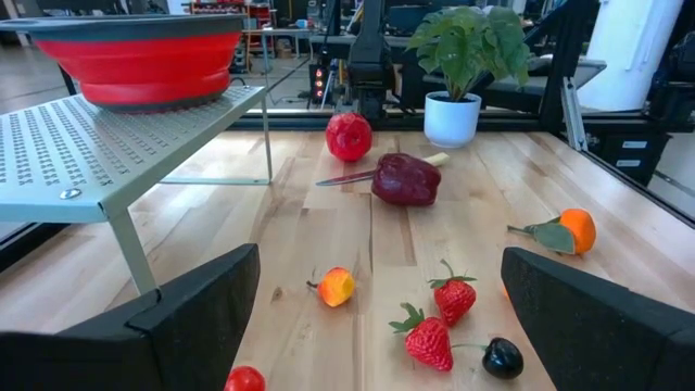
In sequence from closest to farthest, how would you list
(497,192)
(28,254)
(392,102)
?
(28,254)
(497,192)
(392,102)

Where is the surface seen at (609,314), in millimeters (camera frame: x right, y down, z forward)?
(51, 23, 68)

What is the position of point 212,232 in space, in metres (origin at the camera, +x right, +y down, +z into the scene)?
(-0.165, 0.041, 0.417)

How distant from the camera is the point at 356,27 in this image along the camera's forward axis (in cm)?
70.9

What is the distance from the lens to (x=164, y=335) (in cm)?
6.2

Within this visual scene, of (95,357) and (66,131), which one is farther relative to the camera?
(66,131)

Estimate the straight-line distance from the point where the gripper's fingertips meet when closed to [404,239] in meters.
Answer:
0.297

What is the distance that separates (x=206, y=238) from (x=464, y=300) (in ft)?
0.953

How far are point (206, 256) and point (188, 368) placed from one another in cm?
33.4

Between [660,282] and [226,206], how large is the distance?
1.608 feet

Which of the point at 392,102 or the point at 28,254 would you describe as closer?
the point at 28,254

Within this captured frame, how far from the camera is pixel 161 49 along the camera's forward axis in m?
0.321

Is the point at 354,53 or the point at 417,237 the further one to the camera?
the point at 354,53

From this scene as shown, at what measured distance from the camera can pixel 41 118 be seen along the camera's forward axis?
13.18 inches

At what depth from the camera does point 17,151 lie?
0.254m

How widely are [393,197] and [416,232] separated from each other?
6.2 cm

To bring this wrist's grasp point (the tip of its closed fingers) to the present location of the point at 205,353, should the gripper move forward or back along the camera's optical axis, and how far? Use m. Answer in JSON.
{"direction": "back", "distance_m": 0.034}

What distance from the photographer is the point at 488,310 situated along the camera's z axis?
30.8 centimetres

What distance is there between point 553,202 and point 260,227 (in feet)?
1.274

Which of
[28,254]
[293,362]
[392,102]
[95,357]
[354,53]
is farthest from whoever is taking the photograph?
[392,102]

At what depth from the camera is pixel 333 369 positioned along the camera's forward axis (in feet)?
0.850

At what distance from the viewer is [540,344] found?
90 mm

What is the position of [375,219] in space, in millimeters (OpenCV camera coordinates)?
(31, 26, 438)

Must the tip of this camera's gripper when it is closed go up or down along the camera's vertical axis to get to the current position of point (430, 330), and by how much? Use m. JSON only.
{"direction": "down", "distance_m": 0.077}

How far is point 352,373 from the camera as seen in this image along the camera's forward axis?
257mm

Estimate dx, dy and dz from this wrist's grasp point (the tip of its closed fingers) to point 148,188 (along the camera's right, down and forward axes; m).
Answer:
(-0.138, -0.026, 0.111)

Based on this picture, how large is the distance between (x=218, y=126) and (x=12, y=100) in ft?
11.886
